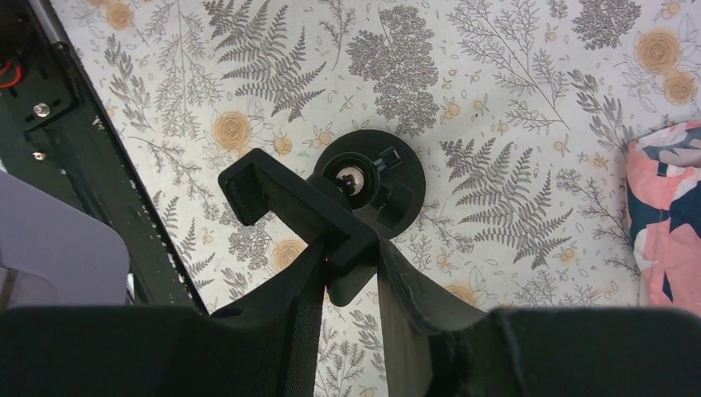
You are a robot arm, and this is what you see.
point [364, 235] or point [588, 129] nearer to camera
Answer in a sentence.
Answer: Looking at point [364, 235] and point [588, 129], what sits nearer the lens is point [364, 235].
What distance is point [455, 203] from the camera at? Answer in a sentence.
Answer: The z-distance from the camera to point [455, 203] is 35.9 centimeters.
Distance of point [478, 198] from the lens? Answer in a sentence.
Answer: Along the camera's viewing axis, point [478, 198] is 35.7 centimeters out.
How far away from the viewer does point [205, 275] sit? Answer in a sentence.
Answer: The camera sees point [205, 275] at a depth of 38.0 centimeters.
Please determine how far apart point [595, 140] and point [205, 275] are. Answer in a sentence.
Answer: Point [205, 275] lies at a distance from point [595, 140] of about 42.0 centimeters.
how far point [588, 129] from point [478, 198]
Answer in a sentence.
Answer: The vector from point [588, 129] to point [478, 198] has a length of 12.6 centimeters.
